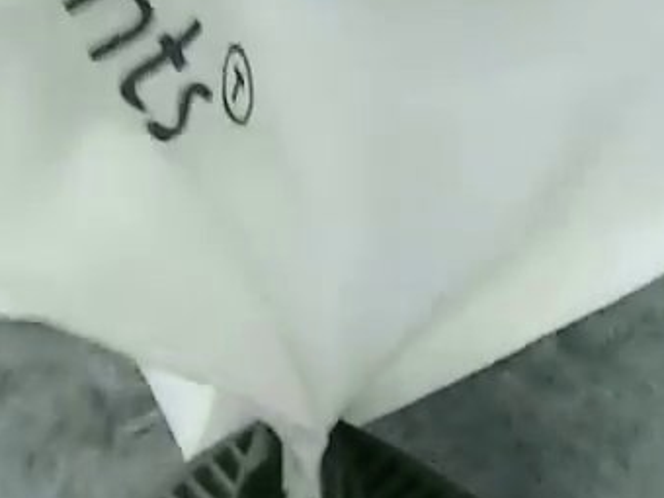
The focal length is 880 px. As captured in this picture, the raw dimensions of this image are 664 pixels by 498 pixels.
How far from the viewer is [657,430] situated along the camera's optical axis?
0.716ft

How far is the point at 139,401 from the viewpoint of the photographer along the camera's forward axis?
0.211m

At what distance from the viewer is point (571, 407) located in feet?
0.705

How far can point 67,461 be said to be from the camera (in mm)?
217

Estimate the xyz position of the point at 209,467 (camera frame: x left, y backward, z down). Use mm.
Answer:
(17, -126, 31)

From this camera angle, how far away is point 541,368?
21.0 centimetres

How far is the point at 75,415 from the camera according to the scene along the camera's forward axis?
21.2cm

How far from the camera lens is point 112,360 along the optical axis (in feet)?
0.681

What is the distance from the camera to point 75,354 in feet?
0.678

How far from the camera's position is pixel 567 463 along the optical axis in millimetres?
221
